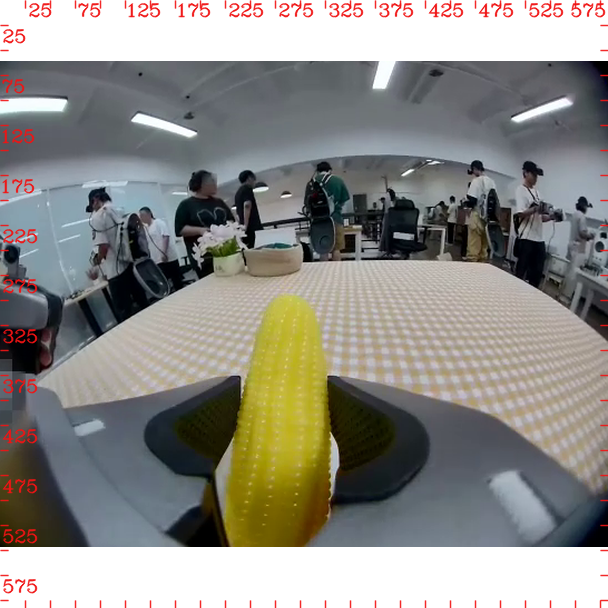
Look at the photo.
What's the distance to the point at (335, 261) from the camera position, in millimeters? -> 620
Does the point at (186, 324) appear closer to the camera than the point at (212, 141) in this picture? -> yes
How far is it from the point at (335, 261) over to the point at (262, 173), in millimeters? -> 3587
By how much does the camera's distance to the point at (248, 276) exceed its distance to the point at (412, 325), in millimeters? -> 306
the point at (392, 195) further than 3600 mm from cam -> no
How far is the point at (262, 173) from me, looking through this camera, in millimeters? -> 2901
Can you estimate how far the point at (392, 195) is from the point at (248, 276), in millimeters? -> 3197
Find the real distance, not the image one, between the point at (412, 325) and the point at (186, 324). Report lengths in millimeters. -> 412
